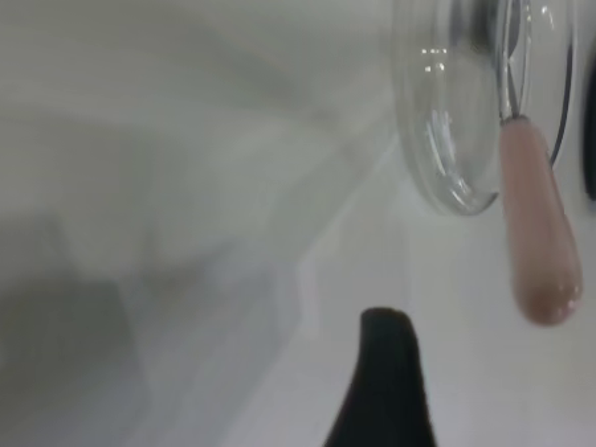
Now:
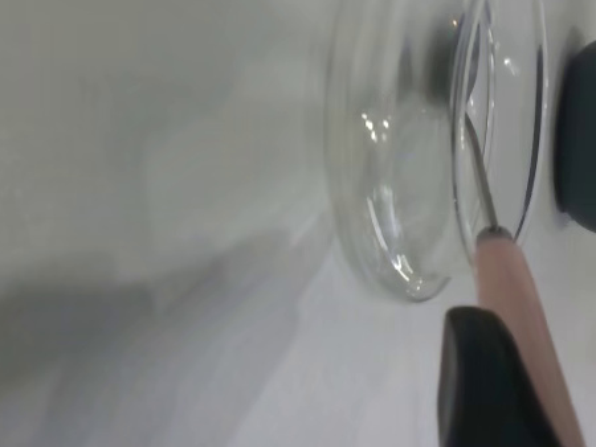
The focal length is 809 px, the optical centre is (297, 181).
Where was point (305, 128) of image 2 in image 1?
[377, 37]
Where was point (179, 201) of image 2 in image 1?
[285, 61]
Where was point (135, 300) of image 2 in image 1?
[254, 129]
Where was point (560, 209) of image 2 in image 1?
[591, 198]
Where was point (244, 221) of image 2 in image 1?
[331, 97]
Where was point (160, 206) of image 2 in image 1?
[273, 60]
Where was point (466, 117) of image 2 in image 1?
[507, 76]
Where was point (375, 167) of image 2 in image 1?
[431, 92]
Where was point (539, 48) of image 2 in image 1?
[570, 36]
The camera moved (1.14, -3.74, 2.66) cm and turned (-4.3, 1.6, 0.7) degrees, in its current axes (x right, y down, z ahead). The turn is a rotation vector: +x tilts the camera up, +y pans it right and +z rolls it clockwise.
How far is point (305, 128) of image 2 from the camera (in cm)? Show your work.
Same point in image 1: (377, 37)
Lens distortion: small
Without the rotation = (377, 37) rotated by (4.3, -1.6, -0.7) degrees = (353, -27)
Disparity in y = -27 - 128 = -155 px
Pixels from centre = -27 - 181 = -208 px
Depth = (focal length * move down - pixels from centre * move ahead) / disparity = (809 * (-3.74) - (-208) * 2.66) / (-155) = (-3025.66 - (-553.28)) / (-155) = -2472.38 / (-155) = 16.0 cm
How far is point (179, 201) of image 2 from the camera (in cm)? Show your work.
Same point in image 1: (285, 61)
Lens distortion: small
Without the rotation = (285, 61) rotated by (4.3, -1.6, -0.7) degrees = (260, -2)
Disparity in y = -2 - 201 = -203 px
Pixels from centre = -2 - 181 = -183 px
Depth = (focal length * move down - pixels from centre * move ahead) / disparity = (809 * (-3.74) - (-183) * 2.66) / (-203) = (-3025.66 - (-486.78)) / (-203) = -2538.88 / (-203) = 12.5 cm
